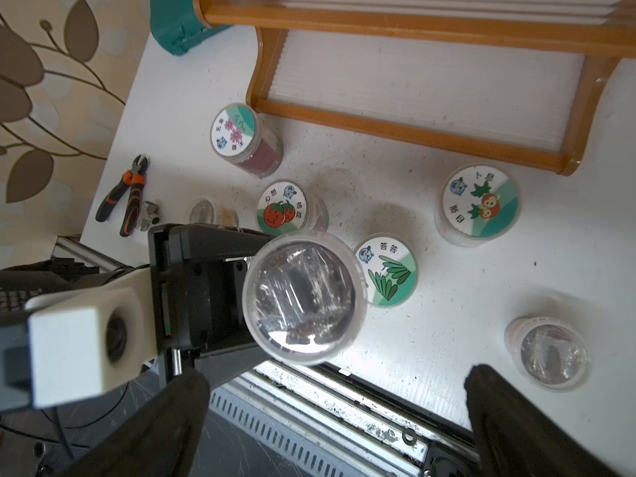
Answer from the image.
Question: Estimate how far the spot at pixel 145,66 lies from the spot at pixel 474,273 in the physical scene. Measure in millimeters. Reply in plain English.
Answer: approx 776 mm

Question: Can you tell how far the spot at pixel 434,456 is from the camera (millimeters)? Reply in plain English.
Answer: The depth is 344 mm.

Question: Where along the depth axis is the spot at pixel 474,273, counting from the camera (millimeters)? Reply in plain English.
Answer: Around 355 mm.

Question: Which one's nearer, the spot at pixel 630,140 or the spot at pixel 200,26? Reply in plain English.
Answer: The spot at pixel 630,140 sits closer.

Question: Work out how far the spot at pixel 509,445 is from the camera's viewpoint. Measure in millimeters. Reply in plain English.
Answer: Approximately 73 mm.

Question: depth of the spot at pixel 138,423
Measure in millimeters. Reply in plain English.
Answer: 79 mm.

